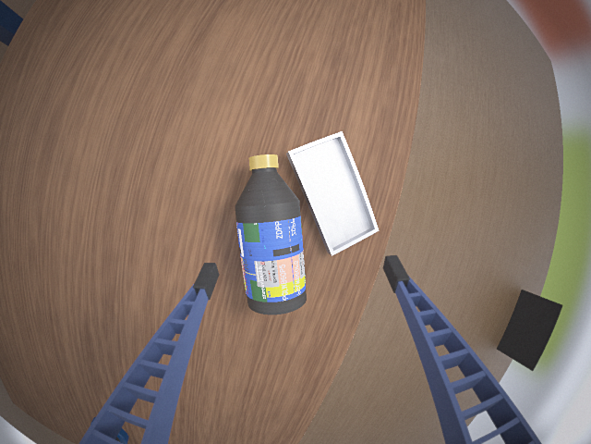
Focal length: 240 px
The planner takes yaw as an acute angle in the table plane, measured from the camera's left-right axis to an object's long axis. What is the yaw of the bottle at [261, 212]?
roughly 85 deg

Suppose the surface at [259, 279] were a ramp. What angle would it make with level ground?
roughly 31 deg

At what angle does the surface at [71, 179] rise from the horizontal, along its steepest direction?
roughly 0 deg

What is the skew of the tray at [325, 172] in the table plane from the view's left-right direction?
roughly 66 deg

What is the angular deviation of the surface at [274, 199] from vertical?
roughly 56 deg

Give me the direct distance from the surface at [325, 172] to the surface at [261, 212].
roughly 11 cm

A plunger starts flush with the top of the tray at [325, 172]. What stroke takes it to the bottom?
roughly 1 cm

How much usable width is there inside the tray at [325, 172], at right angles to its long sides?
roughly 6 cm

